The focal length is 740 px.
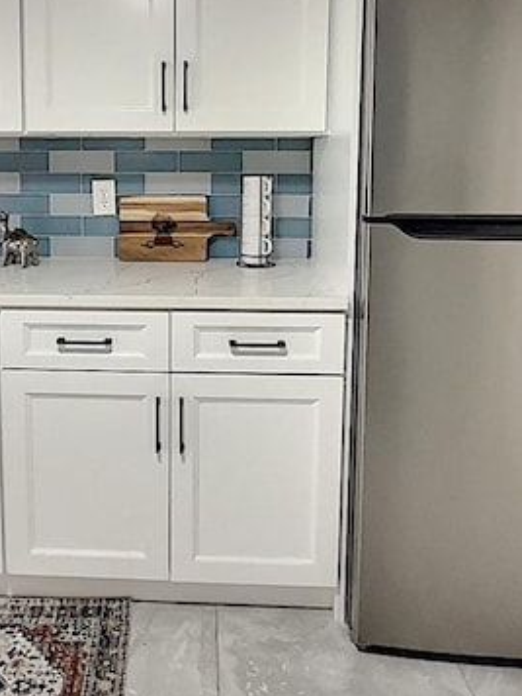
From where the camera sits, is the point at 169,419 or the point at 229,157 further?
the point at 229,157

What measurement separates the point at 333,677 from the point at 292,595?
0.30 meters

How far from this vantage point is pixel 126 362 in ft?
7.02

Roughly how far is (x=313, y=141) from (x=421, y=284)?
0.92 m

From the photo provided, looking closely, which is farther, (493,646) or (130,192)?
(130,192)

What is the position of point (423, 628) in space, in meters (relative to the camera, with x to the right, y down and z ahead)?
(0.41, 0.71, 2.19)

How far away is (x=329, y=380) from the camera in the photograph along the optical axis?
2.18 m

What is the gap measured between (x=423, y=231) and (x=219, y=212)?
970 mm

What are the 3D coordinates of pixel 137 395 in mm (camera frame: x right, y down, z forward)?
(-364, 124, 2166)

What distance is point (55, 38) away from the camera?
217 cm

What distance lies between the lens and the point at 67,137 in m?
2.54

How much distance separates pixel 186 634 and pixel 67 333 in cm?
91

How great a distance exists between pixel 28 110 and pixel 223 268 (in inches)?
33.1

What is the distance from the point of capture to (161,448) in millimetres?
2212

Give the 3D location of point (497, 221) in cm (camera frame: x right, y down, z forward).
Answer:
(58, -33, 190)

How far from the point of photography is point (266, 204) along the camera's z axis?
8.15 feet

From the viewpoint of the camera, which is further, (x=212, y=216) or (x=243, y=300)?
(x=212, y=216)

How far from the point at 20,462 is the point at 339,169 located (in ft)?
4.15

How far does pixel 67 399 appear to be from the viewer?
2.16m

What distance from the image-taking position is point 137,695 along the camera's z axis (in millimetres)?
1997

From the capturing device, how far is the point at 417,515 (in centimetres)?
210
